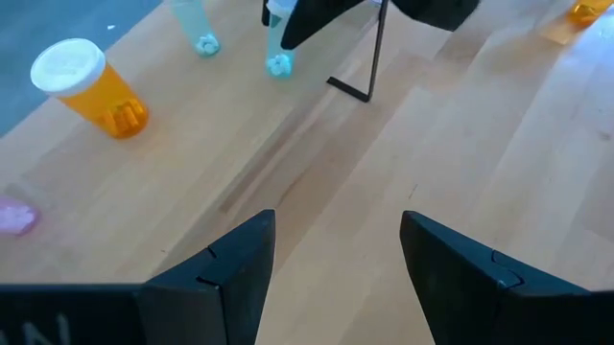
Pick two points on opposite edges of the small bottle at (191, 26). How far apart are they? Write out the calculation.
Real size ≈ 2.3 cm
Edges: (183, 31), (207, 18)
Size in the image = √((207 − 183)² + (31 − 18)²) = 27 px
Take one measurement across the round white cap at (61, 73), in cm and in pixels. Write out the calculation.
Real size ≈ 4.5 cm
Edges: (44, 91), (92, 43)
Size in the image = √((92 − 44)² + (91 − 43)²) = 68 px
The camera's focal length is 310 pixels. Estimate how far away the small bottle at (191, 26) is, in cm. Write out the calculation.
Distance = focal length × real size ÷ size in the image = 310 × 2.3 ÷ 27 = 26.4 cm
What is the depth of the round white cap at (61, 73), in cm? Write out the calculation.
Distance = focal length × real size ÷ size in the image = 310 × 4.5 ÷ 68 = 20.5 cm
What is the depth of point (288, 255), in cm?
35.3
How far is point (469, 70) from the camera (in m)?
0.434
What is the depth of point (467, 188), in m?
0.367
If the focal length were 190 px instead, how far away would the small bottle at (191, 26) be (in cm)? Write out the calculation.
Distance = focal length × real size ÷ size in the image = 190 × 2.3 ÷ 27 = 16.2 cm
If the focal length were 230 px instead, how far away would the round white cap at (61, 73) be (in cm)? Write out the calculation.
Distance = focal length × real size ÷ size in the image = 230 × 4.5 ÷ 68 = 15.2 cm
